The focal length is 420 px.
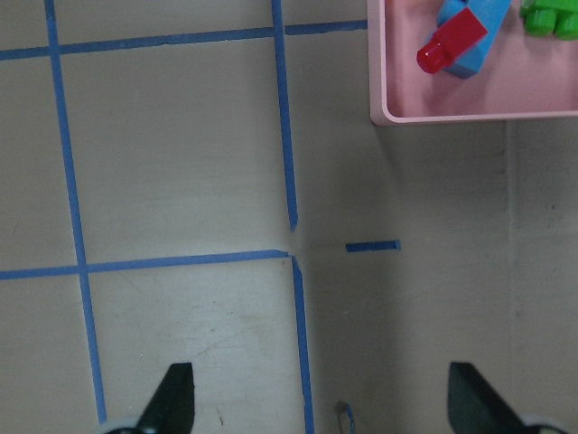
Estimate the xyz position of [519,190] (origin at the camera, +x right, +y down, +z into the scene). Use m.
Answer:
(0.251, -0.031, 0.459)

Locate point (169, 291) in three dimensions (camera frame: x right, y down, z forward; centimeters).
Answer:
(-13.8, 8.2, 47.4)

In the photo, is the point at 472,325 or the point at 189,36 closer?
the point at 189,36

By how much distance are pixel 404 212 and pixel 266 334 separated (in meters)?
0.208

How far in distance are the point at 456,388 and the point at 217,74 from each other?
398mm

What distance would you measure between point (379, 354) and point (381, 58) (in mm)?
318

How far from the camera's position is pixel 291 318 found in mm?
476

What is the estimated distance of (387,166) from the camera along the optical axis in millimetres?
457

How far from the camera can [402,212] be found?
462mm

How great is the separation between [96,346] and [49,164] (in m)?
0.212

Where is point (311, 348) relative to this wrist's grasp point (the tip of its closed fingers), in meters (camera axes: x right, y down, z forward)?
(0.010, 0.091, 0.319)

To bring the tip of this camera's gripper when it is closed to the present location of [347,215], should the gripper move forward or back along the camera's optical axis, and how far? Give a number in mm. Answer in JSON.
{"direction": "forward", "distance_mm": 303}

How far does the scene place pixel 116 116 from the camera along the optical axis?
0.454 metres

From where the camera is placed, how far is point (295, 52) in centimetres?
44.5

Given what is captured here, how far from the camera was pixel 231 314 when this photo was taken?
47.6 centimetres

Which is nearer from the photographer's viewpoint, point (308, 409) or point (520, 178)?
point (520, 178)

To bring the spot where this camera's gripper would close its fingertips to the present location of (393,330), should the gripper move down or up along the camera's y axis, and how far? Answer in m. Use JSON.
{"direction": "down", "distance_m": 0.070}

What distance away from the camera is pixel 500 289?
47.1 centimetres

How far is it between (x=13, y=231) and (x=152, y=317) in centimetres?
18.2

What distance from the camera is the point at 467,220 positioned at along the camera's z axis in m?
0.463

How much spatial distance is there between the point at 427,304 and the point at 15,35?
1.758ft

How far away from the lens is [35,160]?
18.08 inches

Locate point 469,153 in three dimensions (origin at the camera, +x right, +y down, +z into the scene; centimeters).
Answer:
(19.3, -7.1, 45.6)

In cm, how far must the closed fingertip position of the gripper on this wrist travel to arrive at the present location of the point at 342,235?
31.1
